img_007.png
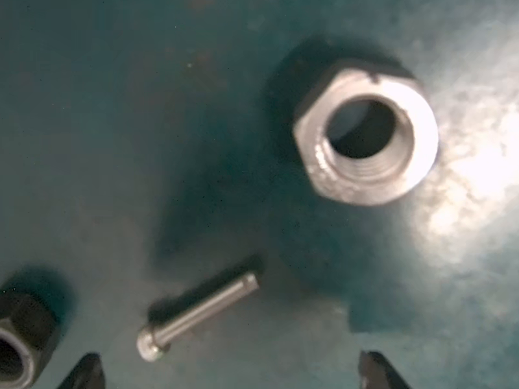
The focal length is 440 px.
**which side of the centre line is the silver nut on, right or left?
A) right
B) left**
A)

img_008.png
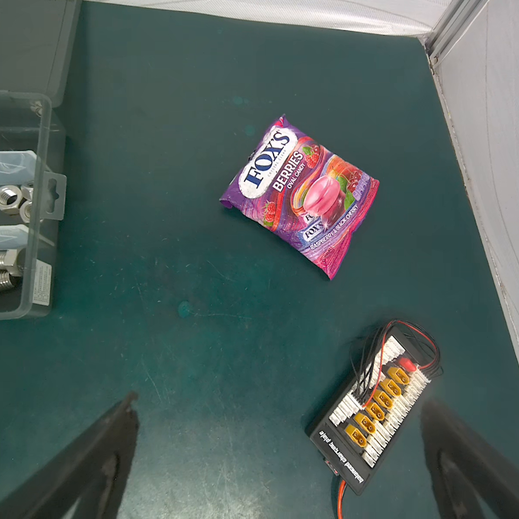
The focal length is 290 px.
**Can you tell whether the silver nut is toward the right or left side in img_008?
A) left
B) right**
A)

